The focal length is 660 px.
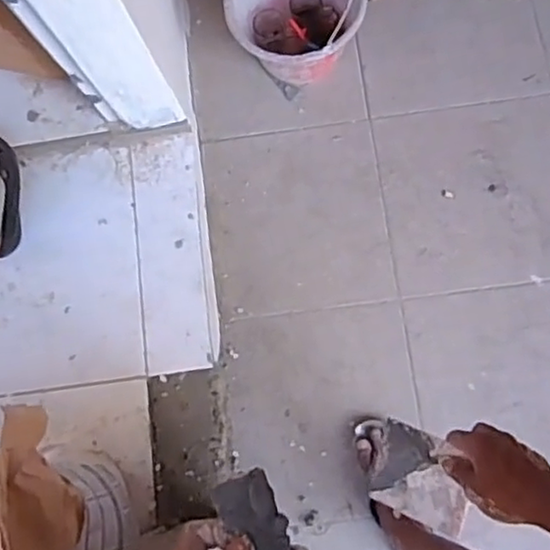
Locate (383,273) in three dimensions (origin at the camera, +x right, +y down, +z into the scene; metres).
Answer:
(0.222, -0.006, 1.350)

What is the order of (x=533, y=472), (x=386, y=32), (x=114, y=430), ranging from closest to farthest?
(x=533, y=472)
(x=114, y=430)
(x=386, y=32)

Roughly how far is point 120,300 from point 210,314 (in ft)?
0.59

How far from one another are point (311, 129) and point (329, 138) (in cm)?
4.4

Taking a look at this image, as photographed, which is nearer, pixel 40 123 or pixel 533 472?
pixel 533 472

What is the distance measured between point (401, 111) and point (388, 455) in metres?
0.86

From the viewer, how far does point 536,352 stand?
1293 millimetres

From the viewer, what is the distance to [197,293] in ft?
4.28

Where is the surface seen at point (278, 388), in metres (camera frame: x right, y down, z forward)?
(0.008, 0.224, 1.350)

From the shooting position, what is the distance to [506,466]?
0.62 metres

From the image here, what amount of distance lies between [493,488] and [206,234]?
0.88 metres

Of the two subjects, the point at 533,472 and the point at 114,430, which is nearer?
the point at 533,472

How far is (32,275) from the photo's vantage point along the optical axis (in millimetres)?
1334

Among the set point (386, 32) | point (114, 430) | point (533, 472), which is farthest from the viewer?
point (386, 32)

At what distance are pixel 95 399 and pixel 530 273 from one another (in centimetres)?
88.1

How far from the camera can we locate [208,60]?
57.03 inches

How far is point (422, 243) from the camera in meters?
1.34

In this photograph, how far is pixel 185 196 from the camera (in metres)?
1.32

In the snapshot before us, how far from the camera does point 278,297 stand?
137.8cm

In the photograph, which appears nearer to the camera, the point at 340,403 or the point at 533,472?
the point at 533,472

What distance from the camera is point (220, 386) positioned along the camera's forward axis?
1329 millimetres

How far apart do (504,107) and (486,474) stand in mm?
965

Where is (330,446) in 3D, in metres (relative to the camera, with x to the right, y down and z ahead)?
(0.109, 0.329, 1.316)
